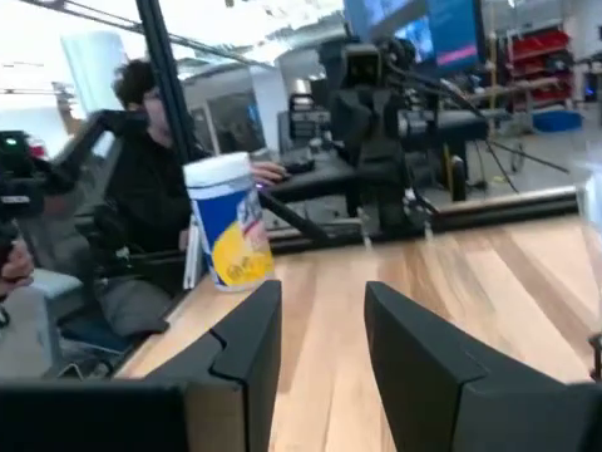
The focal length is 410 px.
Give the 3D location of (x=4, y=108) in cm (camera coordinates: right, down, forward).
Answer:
(-321.7, -127.2, 423.8)

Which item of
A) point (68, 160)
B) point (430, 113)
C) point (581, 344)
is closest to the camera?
point (581, 344)

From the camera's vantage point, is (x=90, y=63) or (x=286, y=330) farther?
(x=90, y=63)

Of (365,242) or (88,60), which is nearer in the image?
(365,242)

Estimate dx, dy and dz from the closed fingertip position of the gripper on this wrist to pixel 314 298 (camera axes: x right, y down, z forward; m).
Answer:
(0.012, 0.084, 0.474)

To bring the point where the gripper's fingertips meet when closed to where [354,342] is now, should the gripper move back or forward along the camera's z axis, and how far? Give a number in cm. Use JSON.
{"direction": "forward", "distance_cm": 35.1}

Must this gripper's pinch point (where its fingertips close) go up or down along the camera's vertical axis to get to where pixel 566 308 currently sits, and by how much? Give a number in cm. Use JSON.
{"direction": "down", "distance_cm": 7.0}

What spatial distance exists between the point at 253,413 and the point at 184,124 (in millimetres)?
737

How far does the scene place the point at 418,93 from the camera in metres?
0.502

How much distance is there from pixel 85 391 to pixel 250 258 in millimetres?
612

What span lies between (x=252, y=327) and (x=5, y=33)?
18.008 ft

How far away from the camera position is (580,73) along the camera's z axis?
5.075m

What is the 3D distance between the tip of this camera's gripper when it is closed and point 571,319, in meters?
0.423

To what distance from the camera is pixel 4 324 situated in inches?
112.32

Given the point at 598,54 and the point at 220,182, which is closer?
the point at 220,182

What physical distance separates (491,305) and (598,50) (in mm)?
5861

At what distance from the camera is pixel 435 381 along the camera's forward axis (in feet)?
0.216

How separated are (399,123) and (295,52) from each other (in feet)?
16.633

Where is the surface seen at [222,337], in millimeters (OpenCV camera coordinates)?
(-14, 20, 72)

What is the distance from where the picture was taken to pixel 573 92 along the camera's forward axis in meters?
5.158

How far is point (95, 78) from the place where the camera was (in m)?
4.240

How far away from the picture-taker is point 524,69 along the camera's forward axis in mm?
5207

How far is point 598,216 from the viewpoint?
0.733 feet

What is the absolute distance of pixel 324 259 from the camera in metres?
0.723

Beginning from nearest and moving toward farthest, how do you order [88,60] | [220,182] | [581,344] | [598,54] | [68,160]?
[581,344] → [220,182] → [68,160] → [88,60] → [598,54]

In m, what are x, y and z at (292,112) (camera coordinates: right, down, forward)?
(-0.010, -0.139, 0.499)

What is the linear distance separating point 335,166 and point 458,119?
36.8 cm
